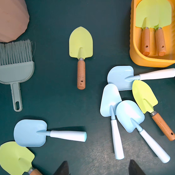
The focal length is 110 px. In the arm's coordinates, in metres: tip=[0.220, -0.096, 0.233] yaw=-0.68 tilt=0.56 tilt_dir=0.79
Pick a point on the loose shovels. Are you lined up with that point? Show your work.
Loose shovels: at (129, 114)
Where the gripper would land: (94, 124)
Offset right in the picture ≈ 0.102 m
Offset up in the picture ≈ 0.028 m
Picture right, in the arm's axes = (cos(yaw), sin(yaw)) = (cos(-0.68), sin(-0.68)) = (0.778, -0.629)
Picture up, in the arm's axes = (-sin(yaw), cos(yaw)) = (0.629, 0.778)
Move = offset right × picture right + offset up × picture up = 0.102 × (0.778, -0.629) + 0.028 × (0.629, 0.778) = (0.097, -0.042) m
New position = tip + move = (0.220, -0.096) + (0.097, -0.042) = (0.317, -0.138) m
Length of the move = √(0.097² + (-0.042)²) = 0.106 m
Lined up (within 0.02 m)? 0.106 ≥ 0.02, so no
